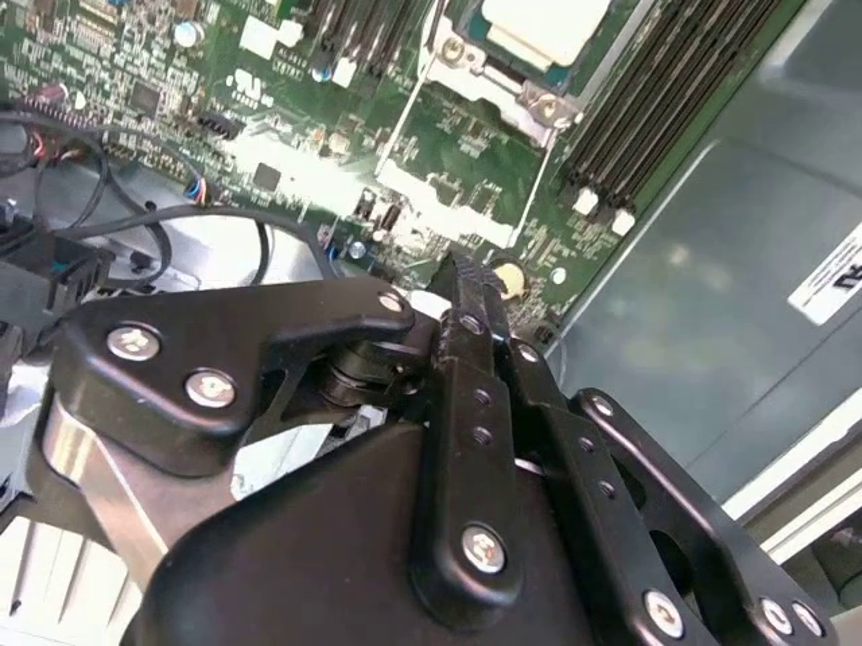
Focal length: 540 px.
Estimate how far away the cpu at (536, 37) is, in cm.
21.3
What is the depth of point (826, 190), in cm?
16.5
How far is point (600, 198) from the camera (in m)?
0.237
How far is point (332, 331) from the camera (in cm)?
9.8
